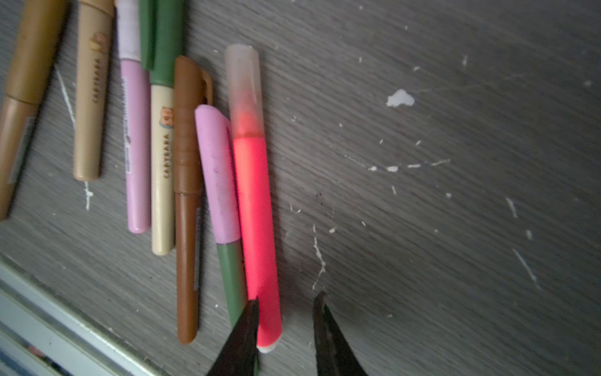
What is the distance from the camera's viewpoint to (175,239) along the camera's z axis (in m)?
0.11

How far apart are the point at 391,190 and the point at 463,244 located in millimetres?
39

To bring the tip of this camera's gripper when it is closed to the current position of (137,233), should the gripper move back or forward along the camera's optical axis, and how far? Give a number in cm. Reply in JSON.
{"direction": "forward", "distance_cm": 2.8}

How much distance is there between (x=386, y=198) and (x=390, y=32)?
2.65 inches

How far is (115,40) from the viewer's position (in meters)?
0.11

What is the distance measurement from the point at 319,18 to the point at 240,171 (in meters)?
0.07

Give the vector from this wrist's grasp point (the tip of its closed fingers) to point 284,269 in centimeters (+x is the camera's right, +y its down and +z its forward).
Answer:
(-0.1, -1.1, 1.6)

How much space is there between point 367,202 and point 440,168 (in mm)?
34

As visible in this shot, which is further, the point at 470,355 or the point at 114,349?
the point at 114,349

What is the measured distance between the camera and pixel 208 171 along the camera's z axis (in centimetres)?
9.4

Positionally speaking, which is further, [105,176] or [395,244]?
[105,176]

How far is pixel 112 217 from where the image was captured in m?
0.12

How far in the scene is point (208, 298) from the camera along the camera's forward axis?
12.0 centimetres

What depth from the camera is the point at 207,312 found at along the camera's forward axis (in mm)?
121

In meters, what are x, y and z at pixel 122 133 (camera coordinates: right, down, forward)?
(-0.091, -0.029, 0.116)

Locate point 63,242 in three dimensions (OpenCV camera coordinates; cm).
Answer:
(-14.3, 3.1, 13.3)

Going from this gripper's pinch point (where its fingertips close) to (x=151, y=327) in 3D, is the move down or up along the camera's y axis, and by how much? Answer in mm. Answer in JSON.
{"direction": "down", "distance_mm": 29}

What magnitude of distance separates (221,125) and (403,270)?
0.11m

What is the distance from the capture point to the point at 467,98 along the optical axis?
8.8cm

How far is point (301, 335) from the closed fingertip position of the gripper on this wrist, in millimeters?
31

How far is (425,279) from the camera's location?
10.0 cm

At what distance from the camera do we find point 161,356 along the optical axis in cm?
13.1

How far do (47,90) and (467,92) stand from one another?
0.22m

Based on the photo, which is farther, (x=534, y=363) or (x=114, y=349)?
(x=114, y=349)

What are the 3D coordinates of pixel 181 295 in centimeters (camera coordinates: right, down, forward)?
(-5.7, 5.2, 11.1)
